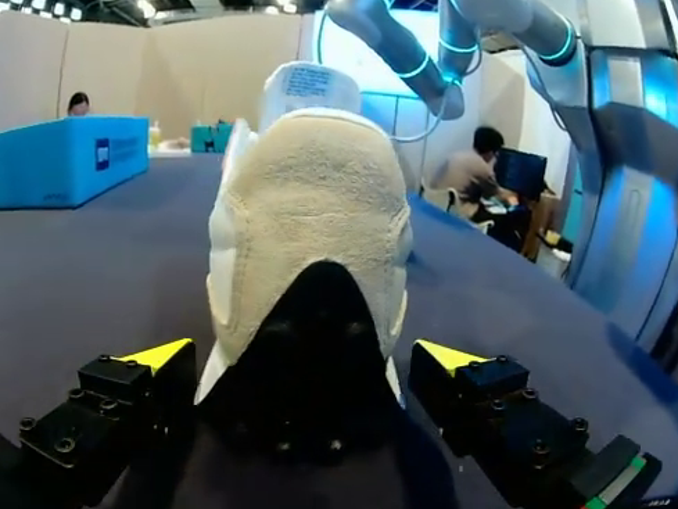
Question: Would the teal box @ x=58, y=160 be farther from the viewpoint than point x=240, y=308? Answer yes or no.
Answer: Yes.

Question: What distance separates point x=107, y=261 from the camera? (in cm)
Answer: 20.1 centimeters.

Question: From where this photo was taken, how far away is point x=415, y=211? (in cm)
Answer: 50.4 centimeters.

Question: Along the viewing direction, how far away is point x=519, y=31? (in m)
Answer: 0.333 meters.

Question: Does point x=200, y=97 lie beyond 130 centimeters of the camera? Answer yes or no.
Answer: Yes.

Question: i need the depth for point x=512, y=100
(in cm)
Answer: 228.8 centimeters.

